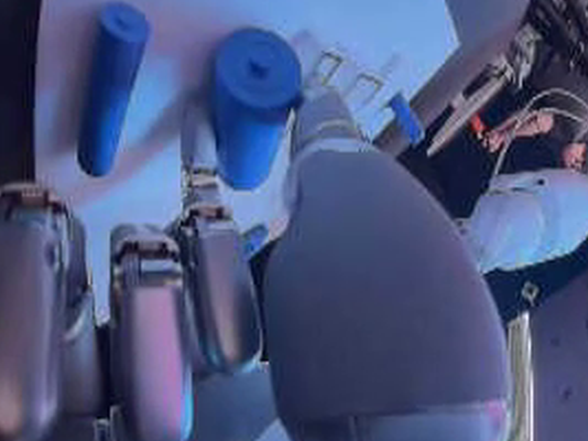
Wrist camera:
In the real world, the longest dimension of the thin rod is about 4.9 centimeters.
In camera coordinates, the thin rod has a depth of 7.7 centimeters.
